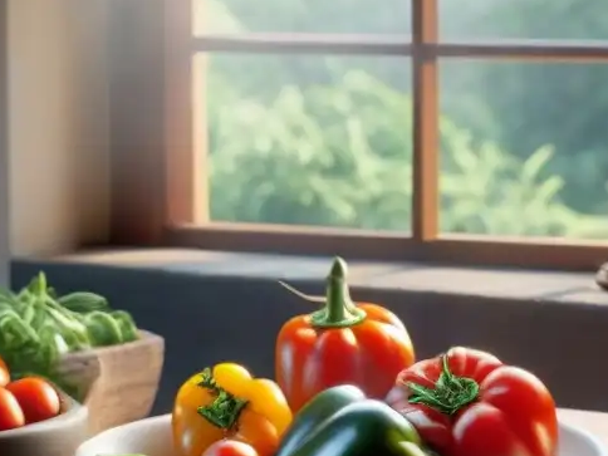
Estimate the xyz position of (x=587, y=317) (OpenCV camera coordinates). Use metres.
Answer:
(0.41, 0.13, 2.69)

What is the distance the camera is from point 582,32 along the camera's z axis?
711 centimetres

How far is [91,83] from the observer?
10.7 feet

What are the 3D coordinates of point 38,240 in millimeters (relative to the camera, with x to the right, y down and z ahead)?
(-441, 21, 3168)

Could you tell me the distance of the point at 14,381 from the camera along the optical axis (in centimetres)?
190

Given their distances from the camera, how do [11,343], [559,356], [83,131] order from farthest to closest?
[83,131], [559,356], [11,343]

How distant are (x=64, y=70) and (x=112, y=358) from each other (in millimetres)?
1203

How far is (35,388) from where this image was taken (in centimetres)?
180

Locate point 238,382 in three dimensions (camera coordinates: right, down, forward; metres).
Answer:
(-0.06, 0.14, 1.73)

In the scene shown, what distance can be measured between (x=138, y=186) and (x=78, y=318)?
3.79 ft

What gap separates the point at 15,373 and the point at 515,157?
5159 millimetres

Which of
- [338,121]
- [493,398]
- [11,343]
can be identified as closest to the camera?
[493,398]

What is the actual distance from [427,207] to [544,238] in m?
0.20

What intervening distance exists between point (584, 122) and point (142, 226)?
150 inches

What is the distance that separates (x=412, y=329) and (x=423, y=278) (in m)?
0.11

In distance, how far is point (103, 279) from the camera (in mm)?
3047

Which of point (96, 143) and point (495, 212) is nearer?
point (96, 143)

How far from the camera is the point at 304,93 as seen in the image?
653 cm

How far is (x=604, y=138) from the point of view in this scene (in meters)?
6.75

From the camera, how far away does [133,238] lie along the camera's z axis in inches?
129

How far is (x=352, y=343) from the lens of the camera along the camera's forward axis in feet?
6.04

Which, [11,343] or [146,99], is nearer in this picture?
[11,343]

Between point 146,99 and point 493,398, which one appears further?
point 146,99
